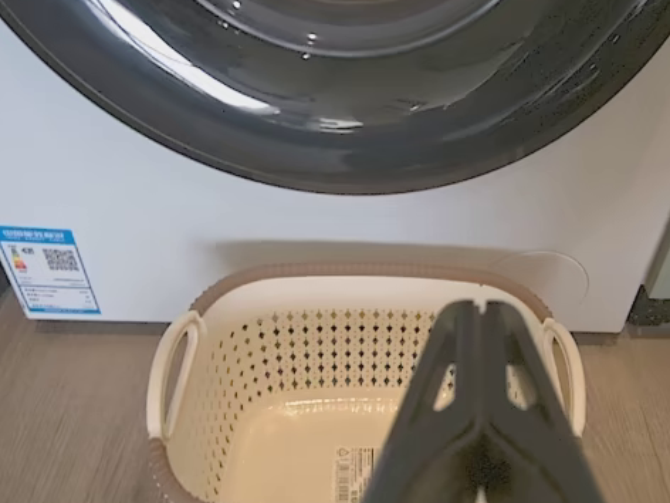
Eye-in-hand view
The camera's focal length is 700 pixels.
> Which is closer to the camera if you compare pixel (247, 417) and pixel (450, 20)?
Pixel (450, 20)
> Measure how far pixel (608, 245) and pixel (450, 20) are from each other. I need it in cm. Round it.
26 cm
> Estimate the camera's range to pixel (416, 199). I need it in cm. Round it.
58 cm
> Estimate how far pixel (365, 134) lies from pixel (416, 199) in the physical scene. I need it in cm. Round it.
10 cm
